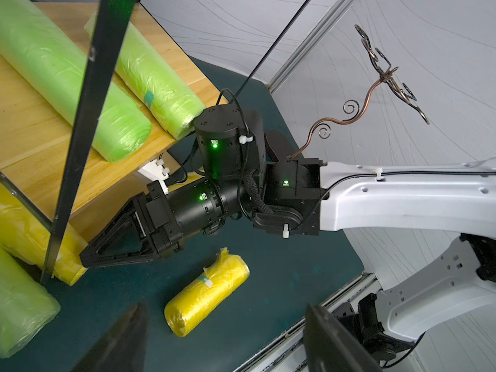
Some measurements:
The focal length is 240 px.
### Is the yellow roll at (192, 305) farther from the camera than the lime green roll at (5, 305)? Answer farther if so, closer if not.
farther

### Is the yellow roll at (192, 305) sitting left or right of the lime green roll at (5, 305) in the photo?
right

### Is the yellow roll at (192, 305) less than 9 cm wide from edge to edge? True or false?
true

